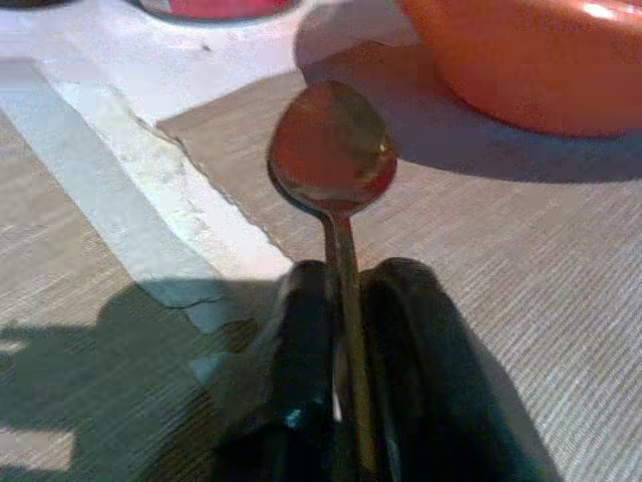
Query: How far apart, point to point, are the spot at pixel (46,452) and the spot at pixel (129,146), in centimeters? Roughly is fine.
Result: 10
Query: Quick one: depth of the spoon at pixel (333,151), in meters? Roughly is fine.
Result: 0.14
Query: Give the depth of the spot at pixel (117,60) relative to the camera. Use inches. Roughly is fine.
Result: 7
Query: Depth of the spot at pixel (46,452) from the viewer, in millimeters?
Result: 80
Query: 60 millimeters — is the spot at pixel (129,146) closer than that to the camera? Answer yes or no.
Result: no
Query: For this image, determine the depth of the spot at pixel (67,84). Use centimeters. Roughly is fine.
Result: 17
